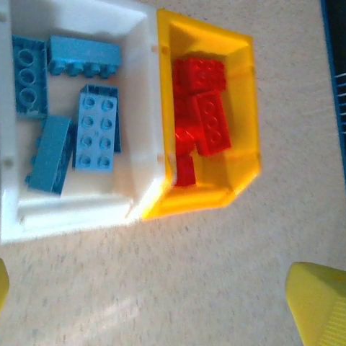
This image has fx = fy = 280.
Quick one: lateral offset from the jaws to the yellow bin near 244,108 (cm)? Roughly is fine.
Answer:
right by 10 cm
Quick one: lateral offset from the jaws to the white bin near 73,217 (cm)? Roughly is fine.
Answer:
left by 6 cm
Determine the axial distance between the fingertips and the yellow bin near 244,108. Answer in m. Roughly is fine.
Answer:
0.23 m
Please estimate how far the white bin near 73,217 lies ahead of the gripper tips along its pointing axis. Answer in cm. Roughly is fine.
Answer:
12 cm
